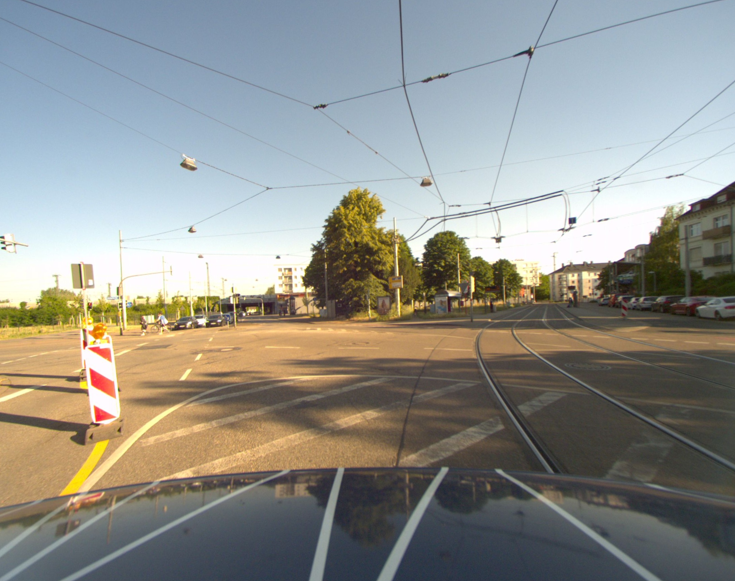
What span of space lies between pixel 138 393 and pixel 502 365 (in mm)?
8741

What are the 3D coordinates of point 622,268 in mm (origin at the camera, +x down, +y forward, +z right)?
(-5140, 83784, 63385)

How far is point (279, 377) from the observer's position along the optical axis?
7130mm

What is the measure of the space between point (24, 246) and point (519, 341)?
79.6 feet

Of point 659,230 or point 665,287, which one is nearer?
point 665,287

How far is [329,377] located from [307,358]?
9.71ft

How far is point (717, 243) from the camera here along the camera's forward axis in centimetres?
4650

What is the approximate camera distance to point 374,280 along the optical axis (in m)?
37.3

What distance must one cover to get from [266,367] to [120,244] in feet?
107

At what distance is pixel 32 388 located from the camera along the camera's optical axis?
6.97 m

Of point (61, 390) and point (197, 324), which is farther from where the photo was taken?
point (197, 324)

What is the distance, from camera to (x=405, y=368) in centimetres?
776

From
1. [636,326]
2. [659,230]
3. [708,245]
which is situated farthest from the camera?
[659,230]

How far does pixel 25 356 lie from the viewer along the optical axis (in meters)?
12.6

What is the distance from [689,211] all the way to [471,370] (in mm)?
63767

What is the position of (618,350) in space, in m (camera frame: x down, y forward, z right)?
(1.85, 9.91, 7.56)

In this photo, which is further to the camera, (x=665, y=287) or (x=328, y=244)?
(x=665, y=287)

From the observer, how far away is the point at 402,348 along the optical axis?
11.4 meters

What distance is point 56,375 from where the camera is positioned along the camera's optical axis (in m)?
8.45

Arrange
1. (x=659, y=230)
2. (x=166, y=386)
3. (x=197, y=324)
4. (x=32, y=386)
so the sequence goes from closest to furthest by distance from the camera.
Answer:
(x=166, y=386)
(x=32, y=386)
(x=197, y=324)
(x=659, y=230)

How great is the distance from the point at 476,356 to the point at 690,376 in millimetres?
4361

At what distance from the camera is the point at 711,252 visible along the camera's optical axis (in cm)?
4707

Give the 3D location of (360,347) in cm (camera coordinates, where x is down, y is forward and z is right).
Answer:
(224, 1183, -31)
